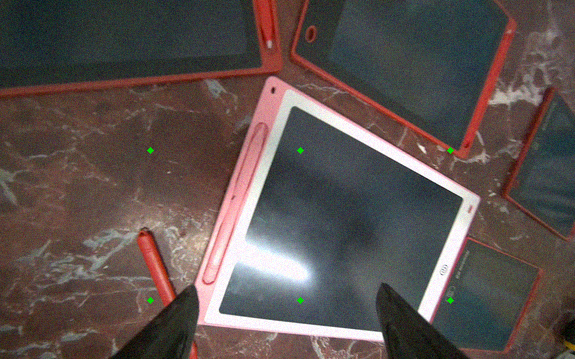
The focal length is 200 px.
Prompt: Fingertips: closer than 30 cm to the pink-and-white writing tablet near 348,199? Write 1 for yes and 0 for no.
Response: 1

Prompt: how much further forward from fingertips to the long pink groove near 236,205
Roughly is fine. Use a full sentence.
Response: The approach depth from the fingertips to the long pink groove near 236,205 is about 7 cm.

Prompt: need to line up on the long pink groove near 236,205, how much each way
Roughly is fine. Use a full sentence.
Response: The in-plane displacement between the gripper axis and the long pink groove near 236,205 amounts to 4 cm to the left and 0 cm up.

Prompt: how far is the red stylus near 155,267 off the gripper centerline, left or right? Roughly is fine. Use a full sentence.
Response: To be in line with the red stylus near 155,267, the fingertips should slide 9 cm to the left.

